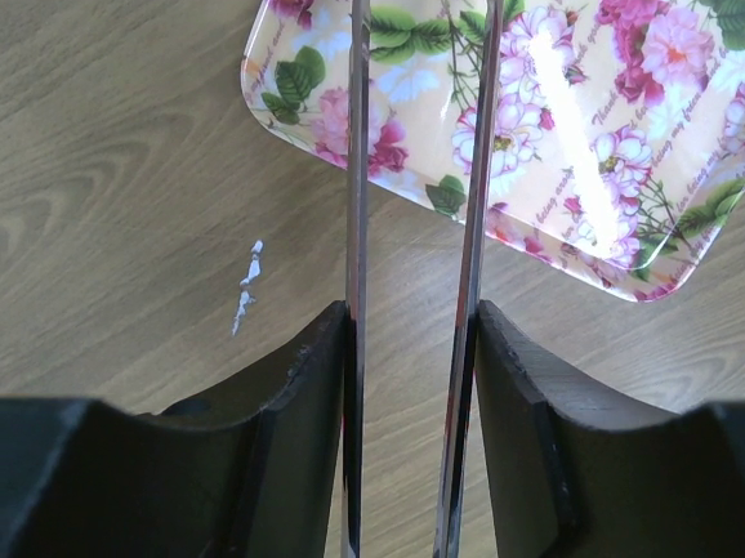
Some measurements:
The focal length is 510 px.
Q: Is the part of the pink-flowered tray seen at x=660, y=61 lost if only the right half of the frame is kept?
A: no
Q: Rotating the image by a full turn, which half holds the small white scuff seen at x=253, y=273, left or right?
A: left
Q: Which edge of the small white scuff seen at x=253, y=273, right or left as the camera sees it, should a person grab to hold it at the end nearest the gripper?
A: right
